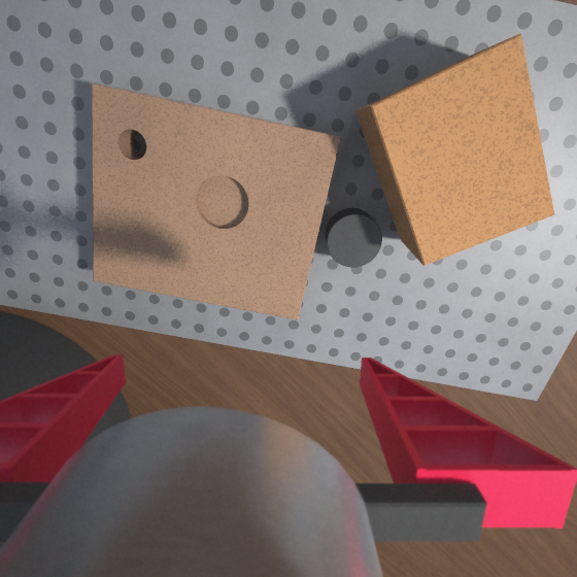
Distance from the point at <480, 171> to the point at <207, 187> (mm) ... 146
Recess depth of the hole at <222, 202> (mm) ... 6
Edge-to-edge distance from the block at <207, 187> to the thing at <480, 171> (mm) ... 14
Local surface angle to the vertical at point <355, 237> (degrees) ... 90
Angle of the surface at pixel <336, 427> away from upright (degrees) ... 90
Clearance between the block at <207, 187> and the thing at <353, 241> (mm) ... 6
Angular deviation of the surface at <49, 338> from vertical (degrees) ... 5
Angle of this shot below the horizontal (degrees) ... 67
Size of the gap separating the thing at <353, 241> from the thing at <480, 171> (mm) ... 12
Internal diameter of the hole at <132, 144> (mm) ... 16
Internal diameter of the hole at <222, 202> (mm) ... 31
